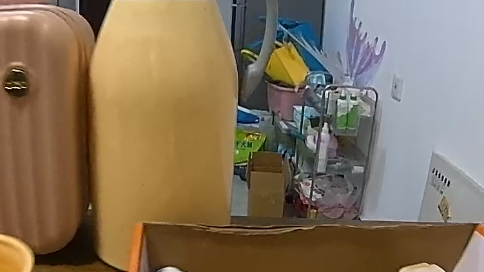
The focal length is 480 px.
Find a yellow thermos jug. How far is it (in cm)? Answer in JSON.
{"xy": [163, 69], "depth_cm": 39.4}
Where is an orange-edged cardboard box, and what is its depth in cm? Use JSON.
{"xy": [292, 267], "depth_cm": 41.6}
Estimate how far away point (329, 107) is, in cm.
195.3
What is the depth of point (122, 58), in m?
0.397
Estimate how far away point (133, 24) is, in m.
0.392
